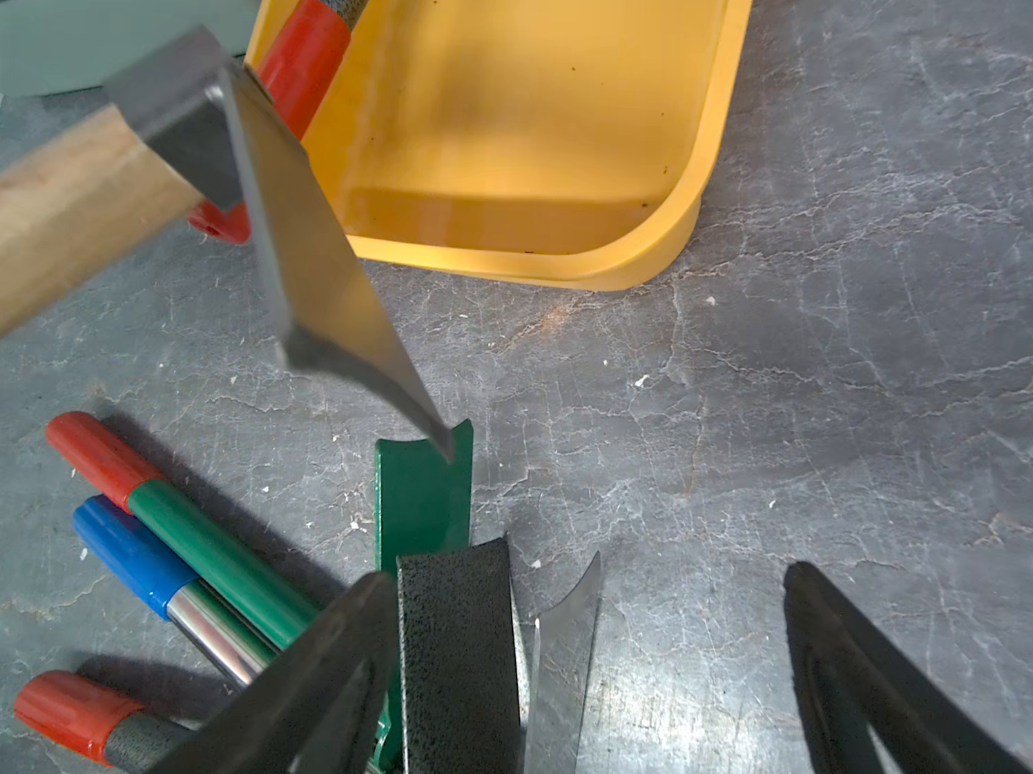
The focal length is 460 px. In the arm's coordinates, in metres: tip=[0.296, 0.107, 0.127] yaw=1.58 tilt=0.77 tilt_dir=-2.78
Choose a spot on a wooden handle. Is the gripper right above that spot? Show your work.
Wooden handle: at (86, 197)
Going straight down, the gripper lands at: (671, 538)
Offset right in the picture ≈ -0.122 m
Offset up in the picture ≈ 0.088 m
Picture right, in the arm's axes = (cos(yaw), sin(yaw)) = (cos(1.58), sin(1.58)) = (-0.009, 1.000)
Picture up, in the arm's axes = (-sin(yaw), cos(yaw)) = (-1.000, -0.009)
Move = offset right * picture right + offset up * picture up = -0.122 * (-0.009, 1.000) + 0.088 * (-1.000, -0.009) = (-0.087, -0.123) m
Goal = tip + move = (0.296, 0.107) + (-0.087, -0.123) = (0.209, -0.016) m
Length of the move = sqrt((-0.087)^2 + (-0.123)^2) = 0.151 m
Lined up (within 0.02 m)? 0.151 >= 0.02, so no
